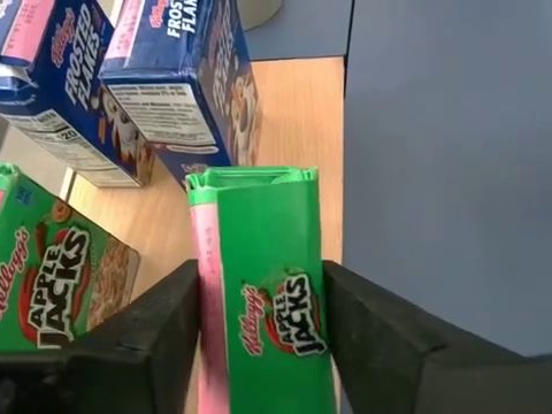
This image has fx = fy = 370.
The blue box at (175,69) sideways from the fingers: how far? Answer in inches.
left: 1.2 in
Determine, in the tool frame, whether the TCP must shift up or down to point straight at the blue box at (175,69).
up
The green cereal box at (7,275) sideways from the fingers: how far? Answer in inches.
left: 3.6 in
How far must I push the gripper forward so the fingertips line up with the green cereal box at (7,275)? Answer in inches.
1.0 in
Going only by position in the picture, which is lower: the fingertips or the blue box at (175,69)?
the fingertips
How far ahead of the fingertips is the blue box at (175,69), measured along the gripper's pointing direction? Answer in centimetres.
5.4 cm
